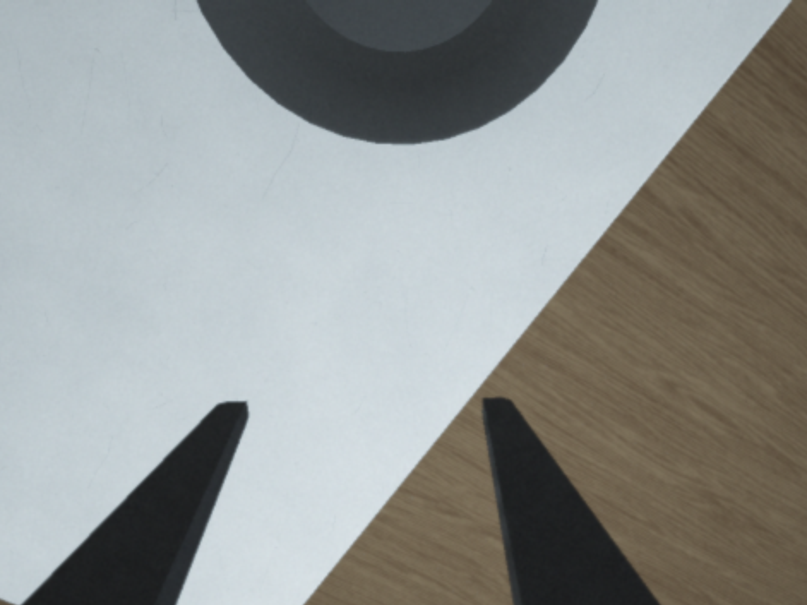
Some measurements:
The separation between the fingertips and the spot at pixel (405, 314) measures 24.4cm.
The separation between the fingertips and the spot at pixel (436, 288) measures 24.1cm.
